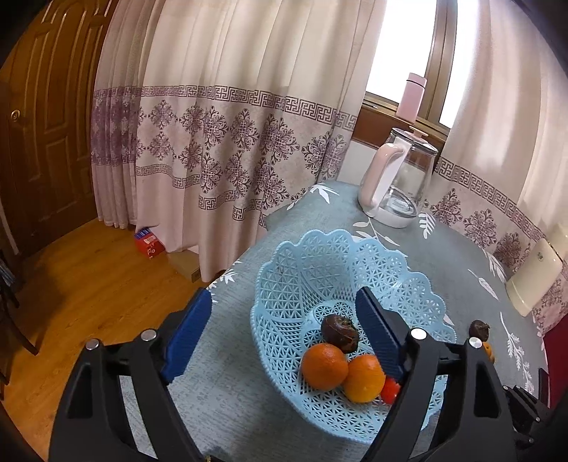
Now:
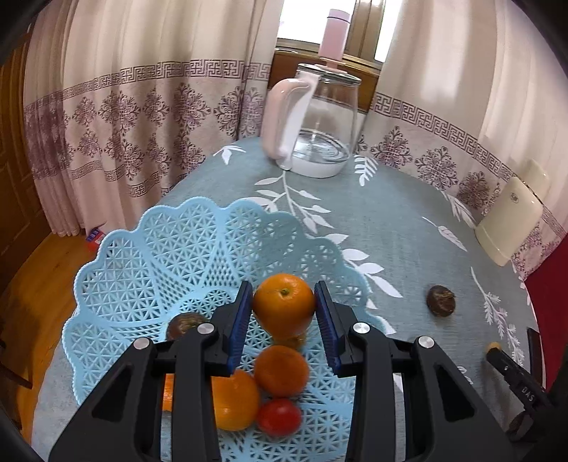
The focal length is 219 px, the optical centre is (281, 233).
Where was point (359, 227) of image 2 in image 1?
[427, 271]
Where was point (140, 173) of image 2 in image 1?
[215, 189]
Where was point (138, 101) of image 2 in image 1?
[227, 121]
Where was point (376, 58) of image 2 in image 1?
[441, 121]
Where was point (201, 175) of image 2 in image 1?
[313, 208]
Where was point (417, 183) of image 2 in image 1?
[464, 240]
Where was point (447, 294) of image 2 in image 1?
[484, 325]
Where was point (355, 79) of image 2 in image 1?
[434, 150]
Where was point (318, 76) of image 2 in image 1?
[410, 145]
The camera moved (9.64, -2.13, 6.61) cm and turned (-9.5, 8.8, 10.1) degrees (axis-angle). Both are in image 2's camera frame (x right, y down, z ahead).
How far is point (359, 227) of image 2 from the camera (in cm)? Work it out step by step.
Same point in image 1: (427, 271)
Lens distortion: too large to triangulate
Estimated depth ≈ 28.5 cm
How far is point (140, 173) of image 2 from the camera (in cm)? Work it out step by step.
Same point in image 1: (215, 189)
Lens distortion: too large to triangulate
Estimated depth ≈ 60.8 cm
